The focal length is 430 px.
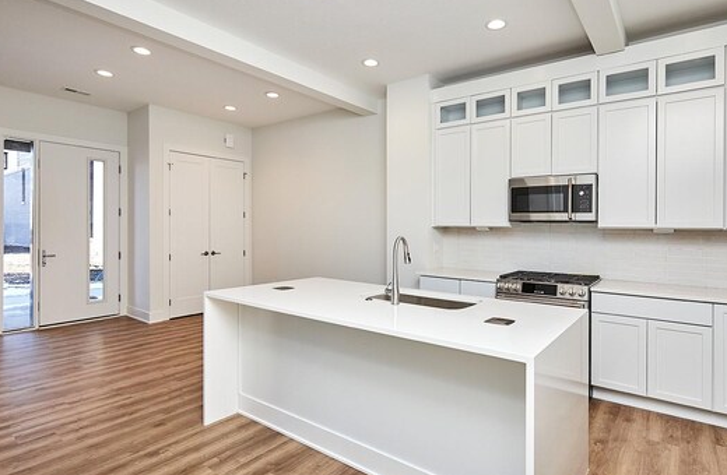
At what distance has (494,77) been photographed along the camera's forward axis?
3.85 meters

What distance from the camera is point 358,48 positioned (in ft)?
12.0

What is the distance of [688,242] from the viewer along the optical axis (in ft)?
10.5

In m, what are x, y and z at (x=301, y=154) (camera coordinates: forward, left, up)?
(6.07, 0.85, 1.16)

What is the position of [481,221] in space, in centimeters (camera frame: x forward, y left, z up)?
(400, -111, 15)

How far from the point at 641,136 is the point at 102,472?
4047mm

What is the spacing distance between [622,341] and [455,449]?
1745 mm

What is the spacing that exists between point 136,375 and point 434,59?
3790 millimetres

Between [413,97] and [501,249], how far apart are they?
1.77 meters

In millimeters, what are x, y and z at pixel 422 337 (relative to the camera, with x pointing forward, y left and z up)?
(1747, -244, -403)

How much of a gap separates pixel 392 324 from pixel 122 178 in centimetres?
551

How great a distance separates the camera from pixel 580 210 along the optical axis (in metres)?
3.38

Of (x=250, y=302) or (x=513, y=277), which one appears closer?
(x=250, y=302)

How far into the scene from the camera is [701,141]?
287cm

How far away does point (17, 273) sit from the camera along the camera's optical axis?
5.37 metres

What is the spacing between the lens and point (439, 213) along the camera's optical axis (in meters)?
4.27

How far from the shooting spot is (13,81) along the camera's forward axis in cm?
486

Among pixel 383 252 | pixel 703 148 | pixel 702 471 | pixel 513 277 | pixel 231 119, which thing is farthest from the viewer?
pixel 231 119

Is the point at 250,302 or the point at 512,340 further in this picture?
the point at 250,302

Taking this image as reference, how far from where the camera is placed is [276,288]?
3001 mm

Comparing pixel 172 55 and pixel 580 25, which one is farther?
pixel 172 55

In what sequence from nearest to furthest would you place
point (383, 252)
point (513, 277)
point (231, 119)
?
point (513, 277) < point (383, 252) < point (231, 119)

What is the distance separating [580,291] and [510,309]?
4.15ft
